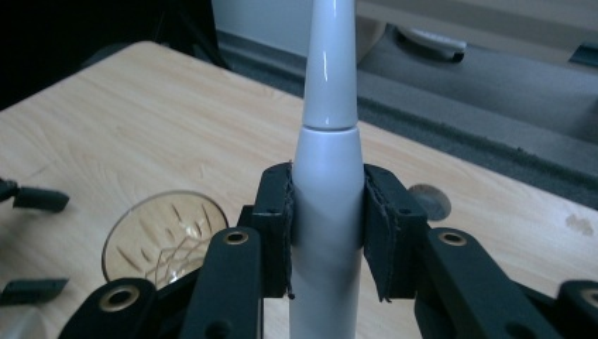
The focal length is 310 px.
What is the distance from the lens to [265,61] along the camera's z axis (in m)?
1.615

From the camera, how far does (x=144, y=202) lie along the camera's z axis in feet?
0.681

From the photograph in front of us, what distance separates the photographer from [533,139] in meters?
1.274

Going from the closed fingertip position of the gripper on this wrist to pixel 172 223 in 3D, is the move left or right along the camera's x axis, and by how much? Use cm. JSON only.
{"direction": "left", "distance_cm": 10.2}

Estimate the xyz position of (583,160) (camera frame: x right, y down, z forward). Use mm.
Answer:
(1130, -39, 1203)

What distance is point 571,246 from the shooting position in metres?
0.302

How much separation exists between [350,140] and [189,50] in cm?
160.8

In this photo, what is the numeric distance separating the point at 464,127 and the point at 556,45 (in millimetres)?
401

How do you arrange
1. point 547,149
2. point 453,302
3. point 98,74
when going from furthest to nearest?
point 547,149
point 98,74
point 453,302

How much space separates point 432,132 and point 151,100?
1.172 metres

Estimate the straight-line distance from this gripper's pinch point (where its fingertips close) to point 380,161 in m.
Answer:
0.274

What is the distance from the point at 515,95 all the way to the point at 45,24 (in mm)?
2011

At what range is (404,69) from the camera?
158.2 cm

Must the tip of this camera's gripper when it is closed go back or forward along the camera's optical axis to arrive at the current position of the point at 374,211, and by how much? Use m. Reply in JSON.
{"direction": "back", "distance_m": 0.026}

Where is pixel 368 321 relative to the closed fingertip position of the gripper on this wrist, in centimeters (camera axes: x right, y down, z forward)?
(5.1, 11.9, 14.4)

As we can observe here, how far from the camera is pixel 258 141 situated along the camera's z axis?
1.277 ft

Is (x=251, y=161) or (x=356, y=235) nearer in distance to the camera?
(x=356, y=235)

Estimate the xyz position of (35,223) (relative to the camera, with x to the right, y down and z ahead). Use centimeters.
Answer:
(-26.6, 5.5, 30.9)

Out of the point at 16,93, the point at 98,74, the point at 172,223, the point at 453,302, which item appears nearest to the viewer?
the point at 453,302

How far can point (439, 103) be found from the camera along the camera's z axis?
140.7 centimetres

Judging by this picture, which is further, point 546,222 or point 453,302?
point 546,222

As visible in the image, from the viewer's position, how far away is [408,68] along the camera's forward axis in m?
1.590

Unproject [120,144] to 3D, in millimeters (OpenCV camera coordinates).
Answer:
(-221, -32, 380)

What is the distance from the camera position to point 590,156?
3.994 ft

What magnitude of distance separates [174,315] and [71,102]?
0.490 metres

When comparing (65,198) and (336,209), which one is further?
(65,198)

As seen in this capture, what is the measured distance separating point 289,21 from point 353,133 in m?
1.510
